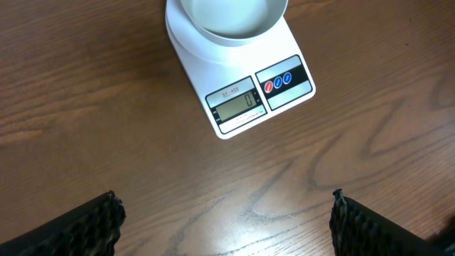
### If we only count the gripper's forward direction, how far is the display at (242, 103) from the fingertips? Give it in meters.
0.216

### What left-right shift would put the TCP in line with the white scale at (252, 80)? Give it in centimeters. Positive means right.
2.9

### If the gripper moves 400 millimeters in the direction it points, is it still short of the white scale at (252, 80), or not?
no

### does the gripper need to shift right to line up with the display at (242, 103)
yes

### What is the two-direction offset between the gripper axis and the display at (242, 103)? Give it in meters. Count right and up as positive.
0.017, -0.033

